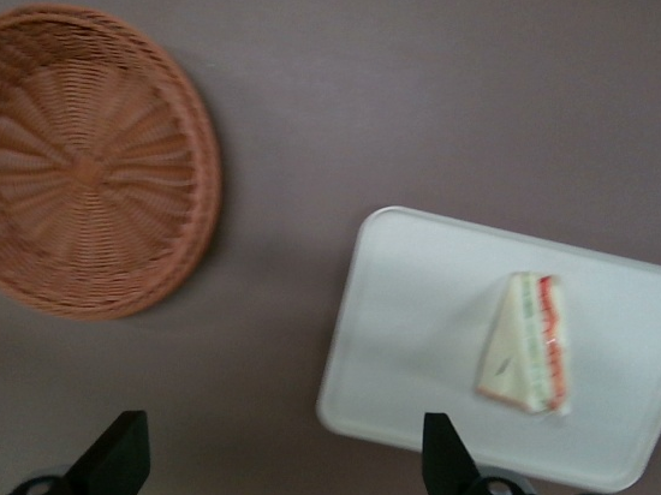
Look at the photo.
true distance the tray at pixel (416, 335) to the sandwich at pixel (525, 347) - 0.112 m
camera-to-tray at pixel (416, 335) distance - 0.511 m
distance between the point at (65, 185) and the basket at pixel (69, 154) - 0.033 m
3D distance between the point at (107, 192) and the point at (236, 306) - 0.180 m
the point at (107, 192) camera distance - 0.483 m
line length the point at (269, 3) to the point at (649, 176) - 0.413 m
